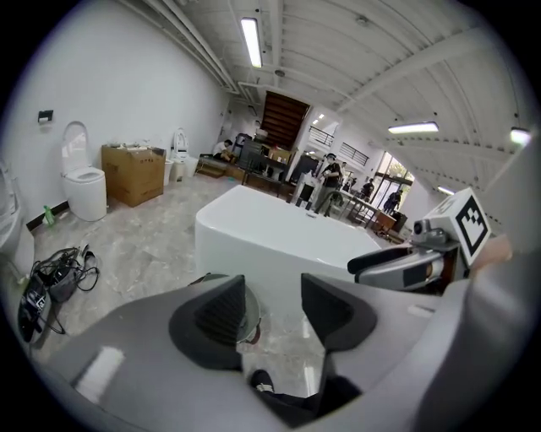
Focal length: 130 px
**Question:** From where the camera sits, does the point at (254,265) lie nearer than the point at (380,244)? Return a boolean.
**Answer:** True

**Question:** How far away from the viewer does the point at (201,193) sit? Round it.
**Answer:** 6 feet

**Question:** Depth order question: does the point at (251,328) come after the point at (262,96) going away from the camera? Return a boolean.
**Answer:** False

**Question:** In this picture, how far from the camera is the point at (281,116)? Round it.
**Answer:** 11 feet

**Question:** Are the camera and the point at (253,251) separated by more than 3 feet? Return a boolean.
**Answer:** False

